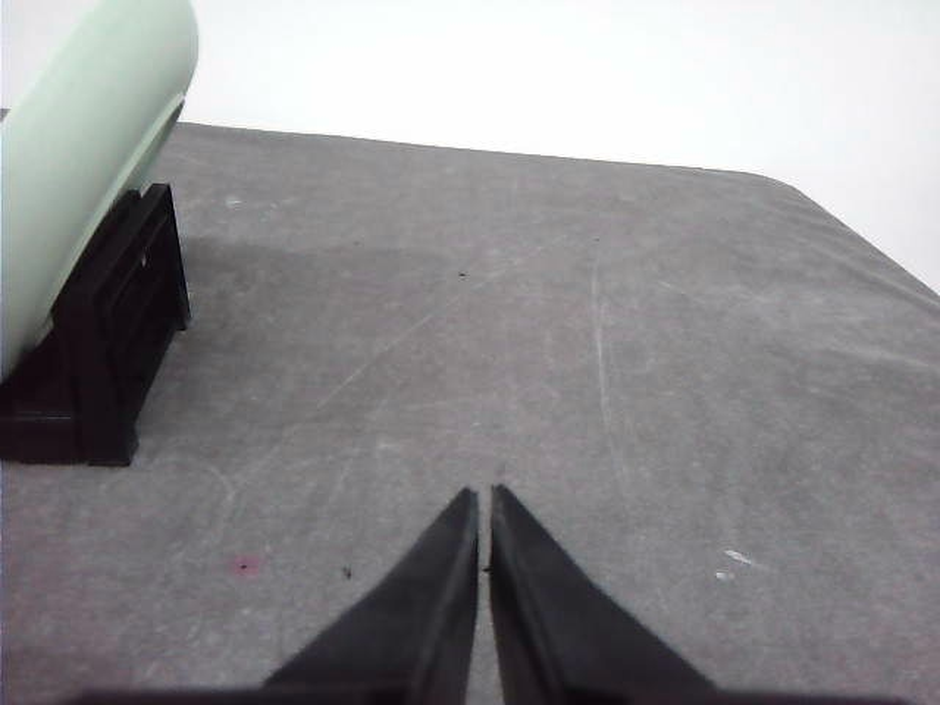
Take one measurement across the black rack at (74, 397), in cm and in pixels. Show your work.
Real span: about 13.8 cm
Edges: (49, 461), (163, 184)
Apparent span = sqrt((163 - 49)^2 + (461 - 184)^2) = 300 px
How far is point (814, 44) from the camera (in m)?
0.670
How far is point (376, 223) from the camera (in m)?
0.510
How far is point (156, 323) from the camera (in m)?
0.324
